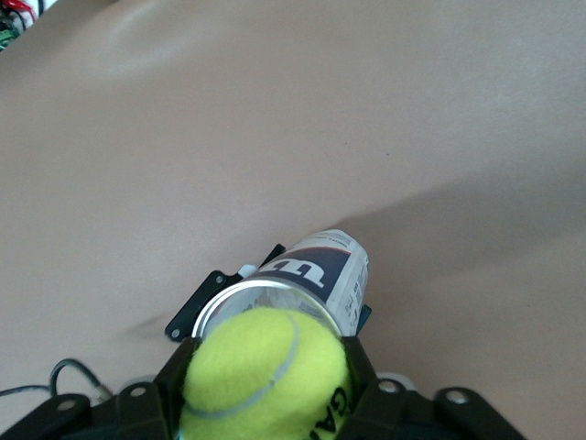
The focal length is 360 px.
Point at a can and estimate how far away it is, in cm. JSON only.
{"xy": [318, 279], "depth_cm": 16.6}
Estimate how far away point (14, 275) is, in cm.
47.4
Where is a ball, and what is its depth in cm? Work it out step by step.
Location: (267, 378)
Edge pixels: (187, 374), (349, 374)
Size in the image = 349 - 187 = 162 px
Actual size ≈ 5.5 cm
Distance = focal length × actual size / size in the image = 360 × 5.5 / 162 = 12.2 cm
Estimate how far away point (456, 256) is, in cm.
33.3
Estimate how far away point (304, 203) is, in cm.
36.2
